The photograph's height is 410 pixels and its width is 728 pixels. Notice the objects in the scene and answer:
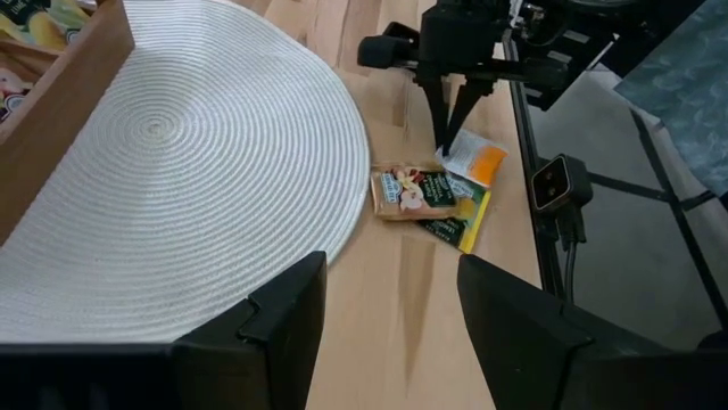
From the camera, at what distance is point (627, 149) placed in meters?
1.906

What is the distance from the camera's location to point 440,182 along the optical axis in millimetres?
341

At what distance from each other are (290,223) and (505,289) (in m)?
0.228

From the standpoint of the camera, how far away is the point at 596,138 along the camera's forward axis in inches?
73.97

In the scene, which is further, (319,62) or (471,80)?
(319,62)

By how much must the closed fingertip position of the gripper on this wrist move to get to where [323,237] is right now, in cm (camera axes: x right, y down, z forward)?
(-4.4, 0.4, 18.2)

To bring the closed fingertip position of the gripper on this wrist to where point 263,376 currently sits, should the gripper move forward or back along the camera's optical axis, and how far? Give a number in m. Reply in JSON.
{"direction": "back", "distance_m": 0.054}

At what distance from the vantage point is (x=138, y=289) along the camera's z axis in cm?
24.0

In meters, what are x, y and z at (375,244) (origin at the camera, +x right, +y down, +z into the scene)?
(0.008, 0.030, 0.302)

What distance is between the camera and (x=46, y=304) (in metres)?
0.222

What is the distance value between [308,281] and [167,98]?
314 mm

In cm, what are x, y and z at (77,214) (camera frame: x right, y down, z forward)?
(-20.1, 0.5, 25.5)

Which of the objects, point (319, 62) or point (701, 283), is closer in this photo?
point (319, 62)

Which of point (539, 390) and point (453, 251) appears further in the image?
point (453, 251)

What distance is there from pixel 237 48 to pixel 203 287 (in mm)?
254

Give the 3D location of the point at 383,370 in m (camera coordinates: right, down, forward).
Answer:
(0.012, 0.112, 0.253)

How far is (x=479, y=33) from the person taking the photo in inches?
12.01

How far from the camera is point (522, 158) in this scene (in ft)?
1.319

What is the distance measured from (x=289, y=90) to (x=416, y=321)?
24.8 centimetres

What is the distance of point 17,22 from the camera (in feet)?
0.901

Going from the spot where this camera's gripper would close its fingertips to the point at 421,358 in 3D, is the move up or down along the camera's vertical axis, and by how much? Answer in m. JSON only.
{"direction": "down", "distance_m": 0.089}

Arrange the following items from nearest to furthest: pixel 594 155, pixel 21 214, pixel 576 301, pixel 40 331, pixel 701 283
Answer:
pixel 40 331
pixel 21 214
pixel 576 301
pixel 701 283
pixel 594 155

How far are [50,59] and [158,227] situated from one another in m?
0.150

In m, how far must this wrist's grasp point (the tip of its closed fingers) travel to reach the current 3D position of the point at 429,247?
0.208

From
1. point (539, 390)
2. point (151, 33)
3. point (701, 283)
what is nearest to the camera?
point (539, 390)

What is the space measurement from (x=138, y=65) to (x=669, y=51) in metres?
2.492

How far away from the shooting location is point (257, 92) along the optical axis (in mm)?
354
